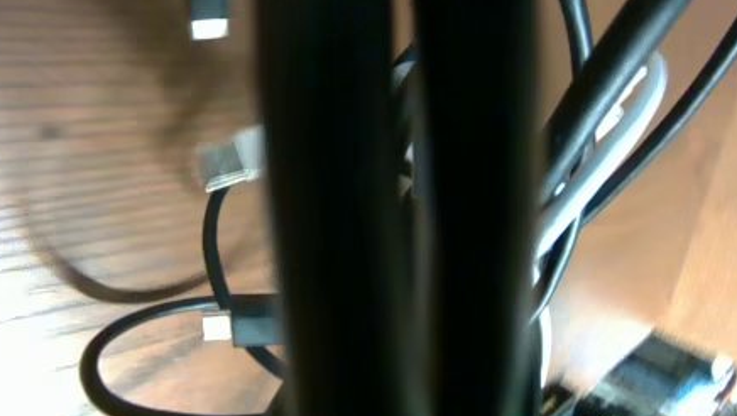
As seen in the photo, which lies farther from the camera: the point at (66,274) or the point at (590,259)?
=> The point at (590,259)
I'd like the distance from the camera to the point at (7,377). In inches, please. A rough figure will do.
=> About 6 inches
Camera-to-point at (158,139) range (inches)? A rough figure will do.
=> About 7 inches
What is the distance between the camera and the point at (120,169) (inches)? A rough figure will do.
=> About 6 inches
